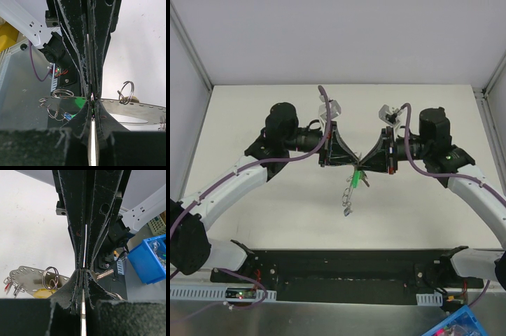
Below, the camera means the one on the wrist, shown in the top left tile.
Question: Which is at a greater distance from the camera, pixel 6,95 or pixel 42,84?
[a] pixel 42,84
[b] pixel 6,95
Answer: [b] pixel 6,95

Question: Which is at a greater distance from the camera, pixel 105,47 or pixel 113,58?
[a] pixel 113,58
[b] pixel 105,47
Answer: [a] pixel 113,58

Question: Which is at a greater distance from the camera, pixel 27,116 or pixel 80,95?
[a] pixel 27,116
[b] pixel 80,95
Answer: [a] pixel 27,116

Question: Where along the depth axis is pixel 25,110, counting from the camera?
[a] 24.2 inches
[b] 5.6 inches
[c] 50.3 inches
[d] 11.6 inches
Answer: [a] 24.2 inches

